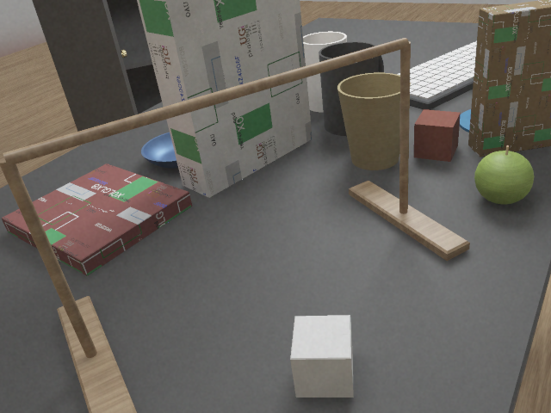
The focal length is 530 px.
the cube at 436,135 depth from viewpoint: 65 cm
straight-line distance the block at 322,356 to the box at 519,75: 44 cm
distant one of the block at 322,356, pixel 323,312: pixel 323,312
